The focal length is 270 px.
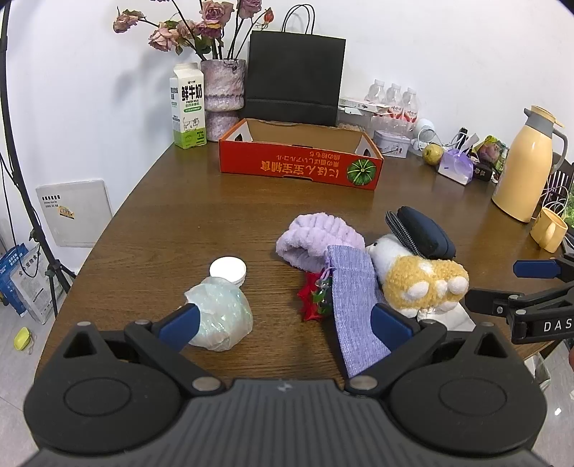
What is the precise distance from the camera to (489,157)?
79.4cm

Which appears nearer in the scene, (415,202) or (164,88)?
(415,202)

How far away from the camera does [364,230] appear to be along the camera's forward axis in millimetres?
402

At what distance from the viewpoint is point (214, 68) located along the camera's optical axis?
1.861ft

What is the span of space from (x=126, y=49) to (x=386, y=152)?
0.890m

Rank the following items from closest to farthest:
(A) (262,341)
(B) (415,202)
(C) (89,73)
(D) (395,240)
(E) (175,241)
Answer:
(A) (262,341)
(D) (395,240)
(E) (175,241)
(B) (415,202)
(C) (89,73)

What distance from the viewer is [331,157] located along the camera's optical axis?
48.8 cm

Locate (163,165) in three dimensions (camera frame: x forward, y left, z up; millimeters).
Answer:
(559, 283, 171)

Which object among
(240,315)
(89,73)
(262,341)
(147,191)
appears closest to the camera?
(240,315)

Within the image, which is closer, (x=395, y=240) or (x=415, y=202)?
(x=395, y=240)

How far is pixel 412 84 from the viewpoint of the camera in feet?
2.374

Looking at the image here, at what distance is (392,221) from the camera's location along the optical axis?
304 millimetres

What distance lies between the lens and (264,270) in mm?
316

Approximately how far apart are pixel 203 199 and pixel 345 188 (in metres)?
0.270

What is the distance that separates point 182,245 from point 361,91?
735 millimetres

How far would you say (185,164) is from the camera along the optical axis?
56.1cm

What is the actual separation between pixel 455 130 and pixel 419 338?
1060 mm

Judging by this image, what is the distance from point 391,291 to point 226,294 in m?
0.163

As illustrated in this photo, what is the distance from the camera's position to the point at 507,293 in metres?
0.134

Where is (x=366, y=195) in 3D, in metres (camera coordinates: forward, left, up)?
(0.503, -0.157, 0.086)

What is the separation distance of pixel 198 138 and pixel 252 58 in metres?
0.262

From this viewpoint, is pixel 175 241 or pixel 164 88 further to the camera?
pixel 164 88

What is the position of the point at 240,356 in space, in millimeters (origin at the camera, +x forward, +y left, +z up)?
(225, 41, -105)
